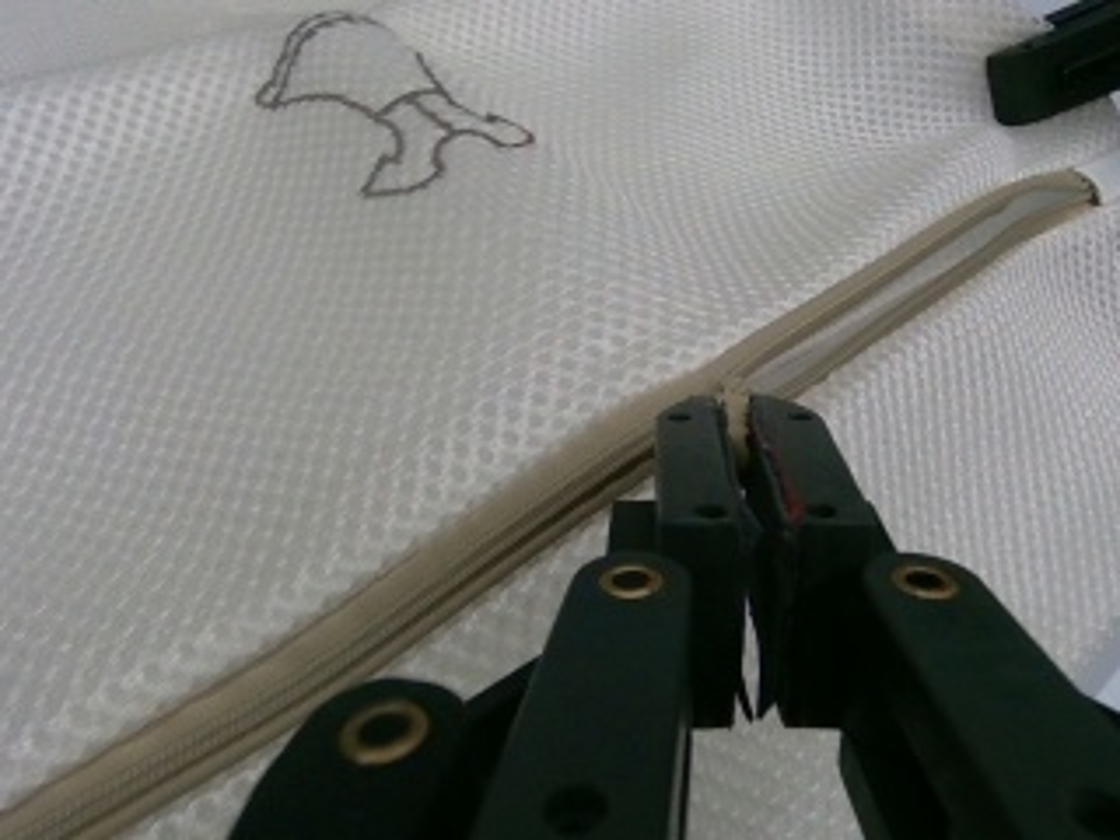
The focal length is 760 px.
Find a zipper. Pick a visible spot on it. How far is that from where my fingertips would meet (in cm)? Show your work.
Where the fingertips would meet: pixel (722, 470), depth ~ 11.4 cm
Zipper: pixel (229, 722), depth ~ 10.3 cm
Ahead = object depth - fingertip depth = 10.3 - 11.4 = -1.1 cm
Right of the fingertips ~ -6.8 cm
Down from the fingertips ~ 3.4 cm
Distance = sqrt(ahead**2 + right**2 + down**2) = sqrt((-1.1)**2 + (-6.8)**2 + 3.4**2) = 7.7 cm
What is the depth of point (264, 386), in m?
0.167
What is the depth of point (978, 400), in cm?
18.5
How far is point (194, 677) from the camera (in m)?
0.106
